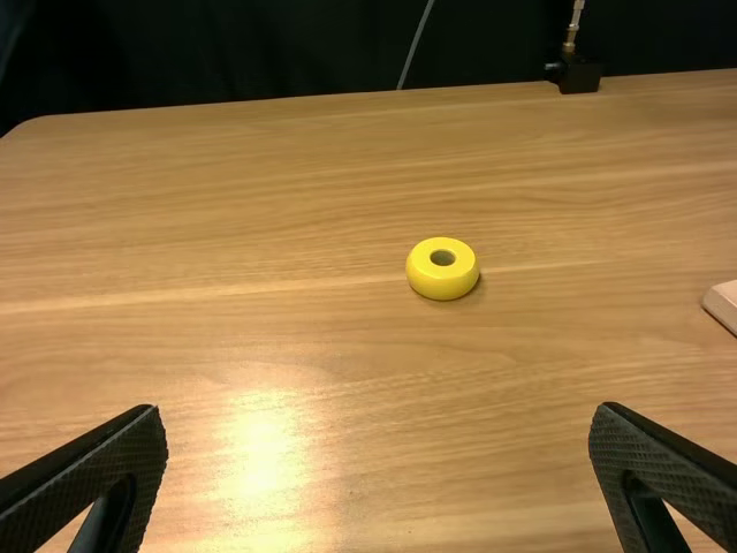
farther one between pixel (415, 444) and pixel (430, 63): pixel (430, 63)
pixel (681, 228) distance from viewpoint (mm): 341
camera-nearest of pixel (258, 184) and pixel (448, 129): pixel (258, 184)
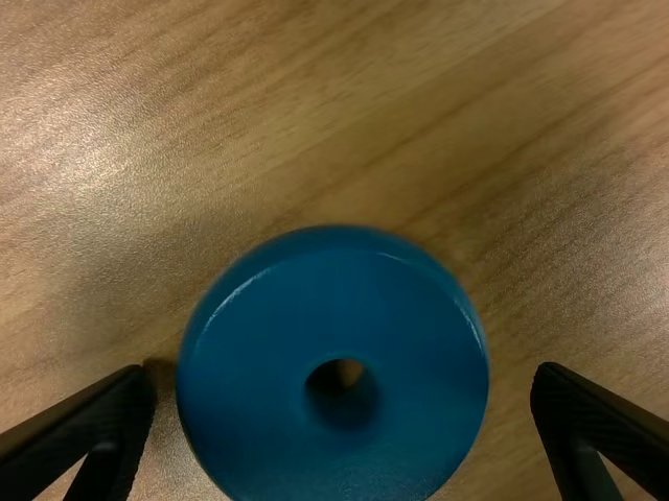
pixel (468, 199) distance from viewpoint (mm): 97
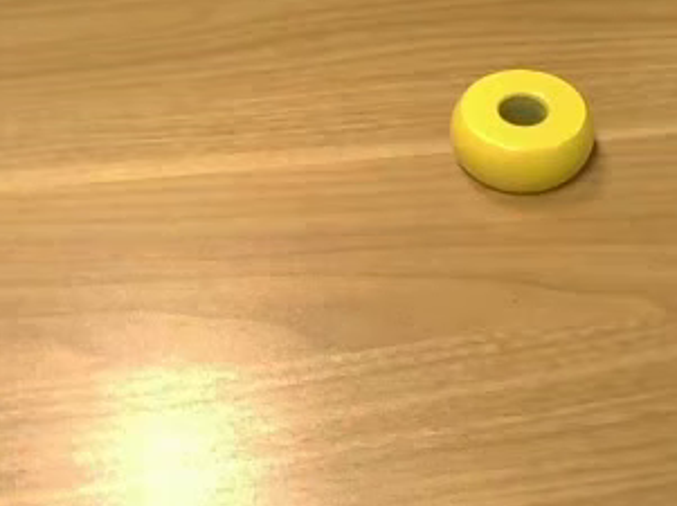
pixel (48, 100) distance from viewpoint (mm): 345
